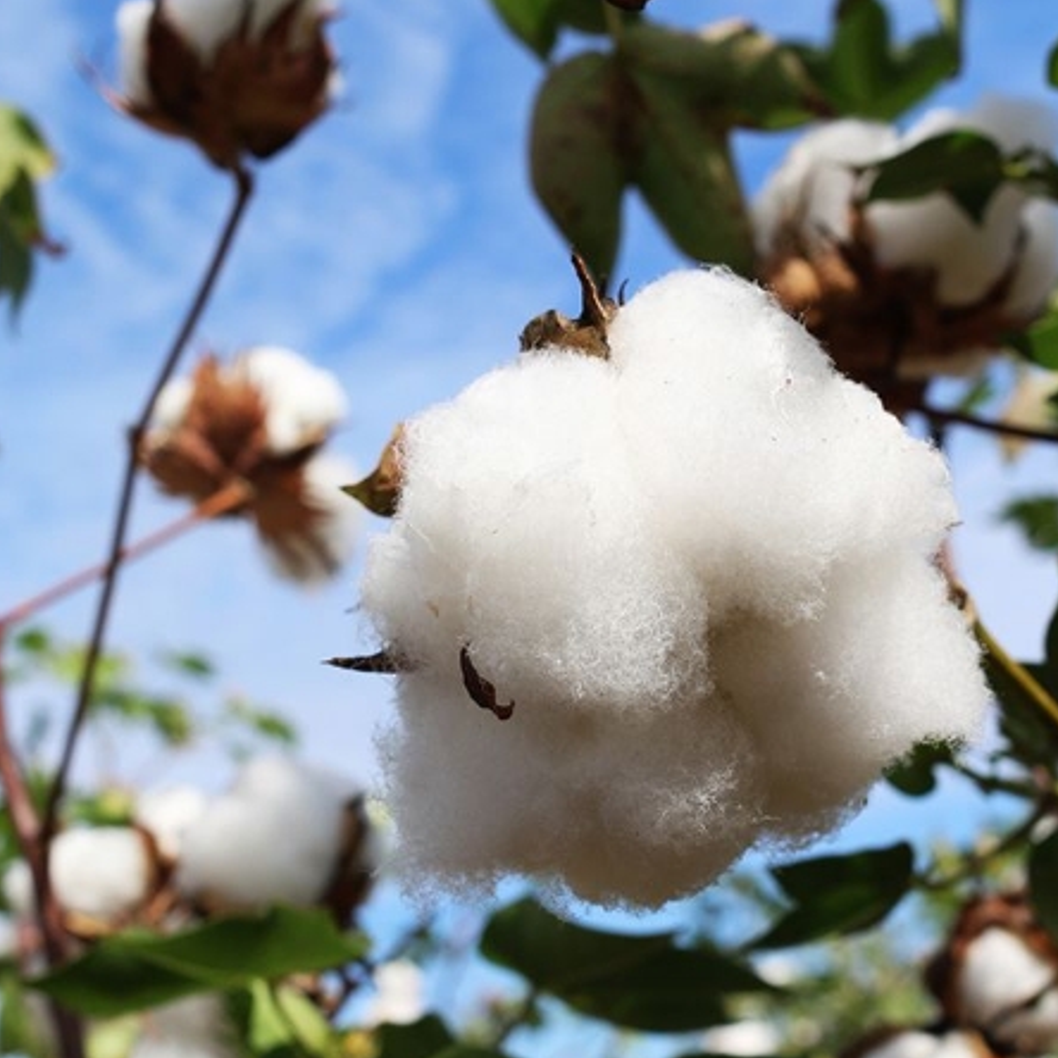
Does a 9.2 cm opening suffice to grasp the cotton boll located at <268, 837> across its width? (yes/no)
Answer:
yes
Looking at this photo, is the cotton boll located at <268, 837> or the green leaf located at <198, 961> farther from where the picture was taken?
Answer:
the cotton boll
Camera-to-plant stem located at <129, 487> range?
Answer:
roughly 65.4 cm
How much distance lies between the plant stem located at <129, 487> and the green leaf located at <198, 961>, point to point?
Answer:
roughly 17.3 cm
